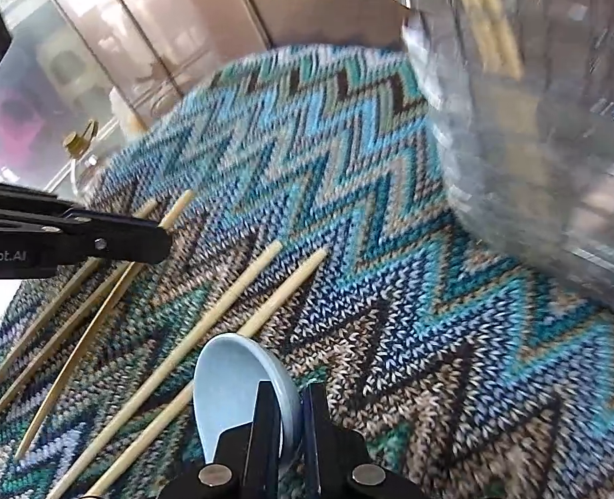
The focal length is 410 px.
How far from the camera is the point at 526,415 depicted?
0.123 metres

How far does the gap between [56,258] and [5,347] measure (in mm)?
201

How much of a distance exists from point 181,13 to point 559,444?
526 millimetres

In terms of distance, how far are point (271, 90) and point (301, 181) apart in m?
0.121

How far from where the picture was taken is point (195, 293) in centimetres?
21.0

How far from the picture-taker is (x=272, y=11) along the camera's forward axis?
34.4cm

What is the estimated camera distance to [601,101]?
85 millimetres

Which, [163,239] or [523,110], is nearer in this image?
[523,110]

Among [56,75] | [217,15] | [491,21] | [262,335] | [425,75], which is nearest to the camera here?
[491,21]

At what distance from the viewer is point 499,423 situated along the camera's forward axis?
12.6 centimetres

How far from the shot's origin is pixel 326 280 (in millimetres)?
187

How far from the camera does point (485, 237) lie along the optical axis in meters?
0.166

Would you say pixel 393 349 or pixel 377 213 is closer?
pixel 393 349

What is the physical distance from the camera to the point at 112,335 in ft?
0.705

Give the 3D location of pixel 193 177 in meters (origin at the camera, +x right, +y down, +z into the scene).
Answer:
(-0.078, -0.050, 0.274)

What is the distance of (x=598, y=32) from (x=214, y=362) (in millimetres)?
159

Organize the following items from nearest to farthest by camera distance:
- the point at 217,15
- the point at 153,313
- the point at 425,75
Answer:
the point at 425,75 → the point at 153,313 → the point at 217,15

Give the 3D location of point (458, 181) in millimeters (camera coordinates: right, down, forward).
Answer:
(59, -27, 153)

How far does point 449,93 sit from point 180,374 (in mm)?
165

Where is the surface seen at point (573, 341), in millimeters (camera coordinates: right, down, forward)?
(103, 33, 131)

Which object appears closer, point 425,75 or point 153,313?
point 425,75

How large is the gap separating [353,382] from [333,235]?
0.248ft

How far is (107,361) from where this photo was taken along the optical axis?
0.670ft
